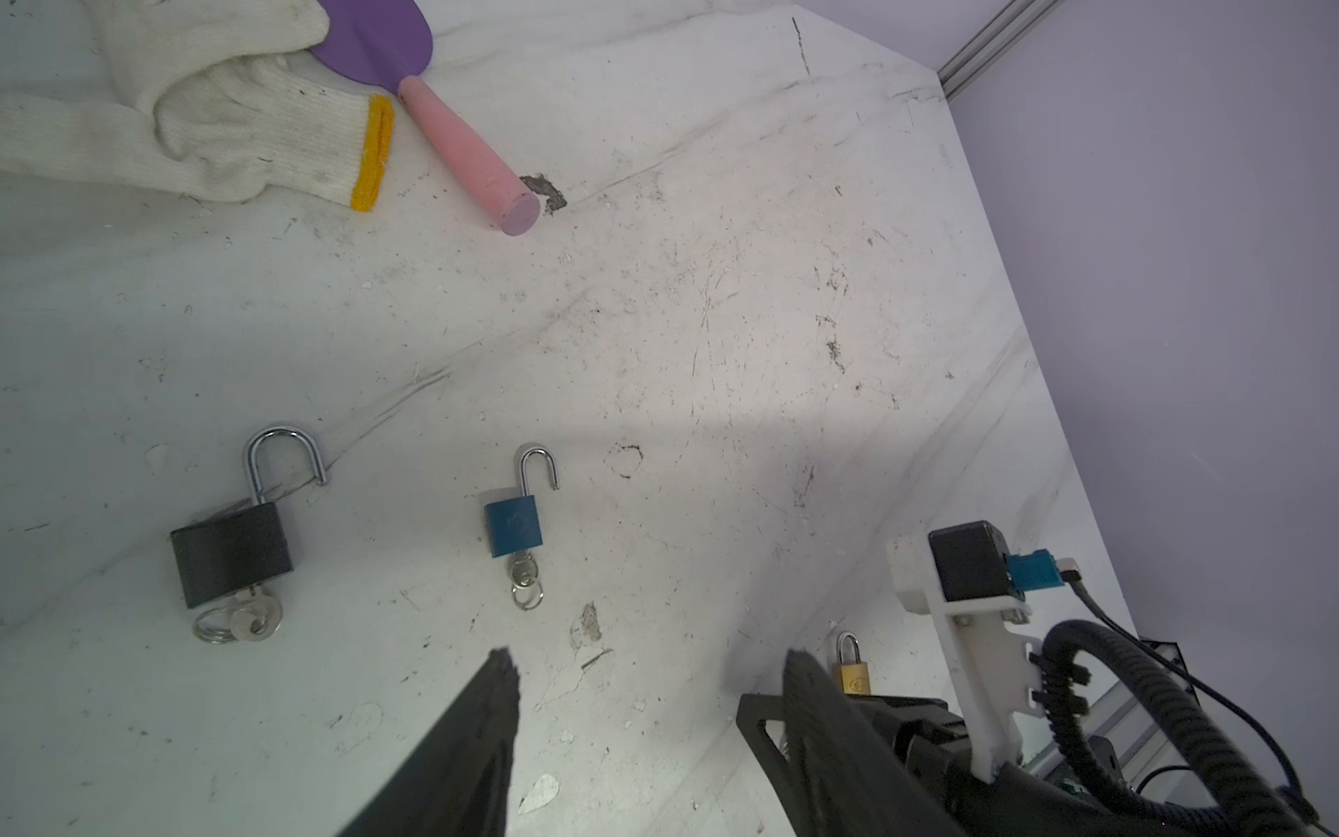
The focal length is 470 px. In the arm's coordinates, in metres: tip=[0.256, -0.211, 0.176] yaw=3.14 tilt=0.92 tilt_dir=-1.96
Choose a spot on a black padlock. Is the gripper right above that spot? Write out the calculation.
Black padlock: at (230, 550)
Where the gripper would land: (504, 639)
Offset right in the picture ~ -0.109 m
Offset up in the picture ~ 0.034 m
Picture right, in the arm's axes = (cos(yaw), sin(yaw)) = (cos(3.14), sin(3.14)) = (-1.000, 0.002)
Picture up, in the arm's axes = (-sin(yaw), cos(yaw)) = (-0.002, -1.000)
Move = offset right * picture right + offset up * picture up = -0.109 * (-1.000, 0.002) + 0.034 * (-0.002, -1.000) = (0.109, -0.034) m
New position = tip + move = (0.256, -0.211) + (0.109, -0.034) = (0.365, -0.245) m
Distance to move = sqrt(0.109**2 + (-0.034)**2) = 0.114 m
Lined up (within 0.02 m)? 0.114 >= 0.02, so no
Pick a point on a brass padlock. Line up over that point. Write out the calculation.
Brass padlock: at (853, 672)
Where the gripper would land: (504, 639)
Offset right in the picture ~ 0.219 m
Offset up in the picture ~ -0.025 m
Picture right, in the arm's axes = (cos(yaw), sin(yaw)) = (cos(3.14), sin(3.14)) = (-1.000, 0.002)
Picture up, in the arm's axes = (-sin(yaw), cos(yaw)) = (-0.002, -1.000)
Move = offset right * picture right + offset up * picture up = 0.219 * (-1.000, 0.002) + (-0.025) * (-0.002, -1.000) = (-0.219, 0.025) m
New position = tip + move = (0.256, -0.211) + (-0.219, 0.025) = (0.037, -0.186) m
Distance to move = sqrt((-0.219)**2 + 0.025**2) = 0.220 m
Lined up to begin with (within 0.02 m)? 0.220 >= 0.02, so no
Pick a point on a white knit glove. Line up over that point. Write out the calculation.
White knit glove: at (230, 126)
Where the gripper would land: (504, 639)
Offset right in the picture ~ -0.152 m
Offset up in the picture ~ 0.213 m
Picture right, in the arm's axes = (cos(yaw), sin(yaw)) = (cos(3.14), sin(3.14)) = (-1.000, 0.002)
Picture up, in the arm's axes = (-sin(yaw), cos(yaw)) = (-0.002, -1.000)
Move = offset right * picture right + offset up * picture up = -0.152 * (-1.000, 0.002) + 0.213 * (-0.002, -1.000) = (0.152, -0.213) m
New position = tip + move = (0.256, -0.211) + (0.152, -0.213) = (0.408, -0.424) m
Distance to move = sqrt(0.152**2 + (-0.213)**2) = 0.262 m
Lined up to begin with (within 0.02 m)? 0.262 >= 0.02, so no
